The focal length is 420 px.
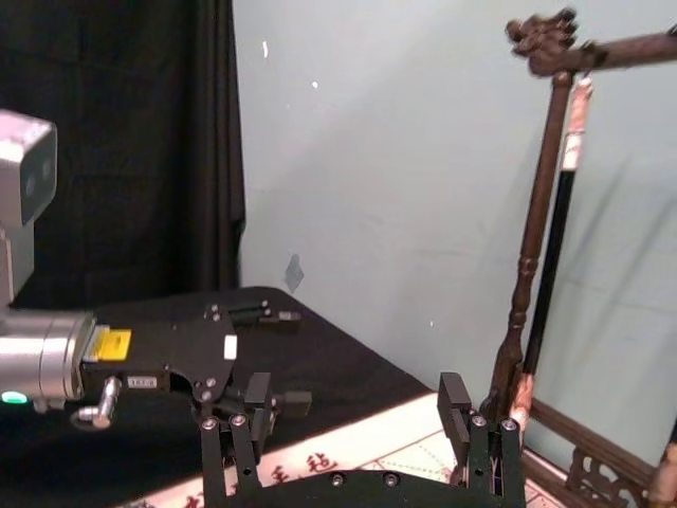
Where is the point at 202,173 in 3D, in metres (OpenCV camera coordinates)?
(-0.283, -0.172, 0.882)

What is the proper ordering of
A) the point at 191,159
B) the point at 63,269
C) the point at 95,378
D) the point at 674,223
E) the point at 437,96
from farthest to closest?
the point at 191,159
the point at 63,269
the point at 437,96
the point at 674,223
the point at 95,378

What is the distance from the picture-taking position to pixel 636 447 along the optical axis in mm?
336

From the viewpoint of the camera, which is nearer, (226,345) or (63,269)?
(226,345)

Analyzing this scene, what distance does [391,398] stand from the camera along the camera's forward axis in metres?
0.48

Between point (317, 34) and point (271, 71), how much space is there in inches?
6.47

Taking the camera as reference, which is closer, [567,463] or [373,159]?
[567,463]

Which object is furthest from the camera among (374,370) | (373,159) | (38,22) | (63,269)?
(63,269)

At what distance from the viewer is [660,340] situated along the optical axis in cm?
31.6

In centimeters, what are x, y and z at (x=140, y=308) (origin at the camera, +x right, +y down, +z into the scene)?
(-32.2, 9.0, 68.3)

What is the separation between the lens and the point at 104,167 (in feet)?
2.55

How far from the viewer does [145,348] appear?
28.0 centimetres

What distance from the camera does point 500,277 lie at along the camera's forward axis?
1.404 feet

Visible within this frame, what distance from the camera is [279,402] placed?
27.4cm

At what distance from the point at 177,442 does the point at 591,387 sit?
376 millimetres

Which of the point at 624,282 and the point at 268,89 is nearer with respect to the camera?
the point at 624,282

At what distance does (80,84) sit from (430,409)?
0.77 meters

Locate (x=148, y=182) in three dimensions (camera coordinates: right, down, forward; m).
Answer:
(-0.379, -0.145, 0.839)

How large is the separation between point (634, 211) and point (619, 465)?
190 millimetres

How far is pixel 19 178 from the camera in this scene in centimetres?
18.2

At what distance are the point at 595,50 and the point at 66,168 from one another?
2.632 ft

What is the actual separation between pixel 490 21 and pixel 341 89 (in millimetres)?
253

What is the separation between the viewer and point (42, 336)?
25.7cm
